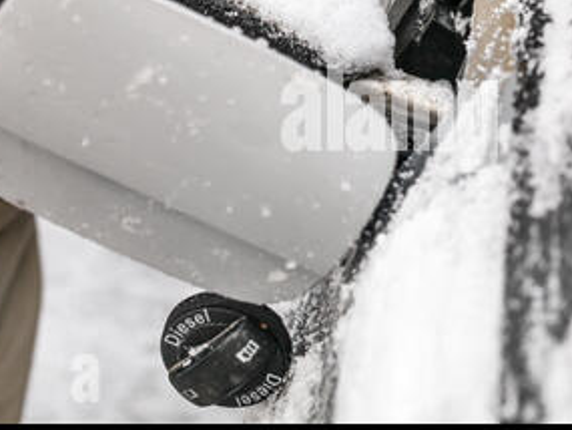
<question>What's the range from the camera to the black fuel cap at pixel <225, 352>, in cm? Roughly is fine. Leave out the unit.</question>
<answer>52</answer>
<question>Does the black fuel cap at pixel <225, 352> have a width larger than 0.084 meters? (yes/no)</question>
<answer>no</answer>
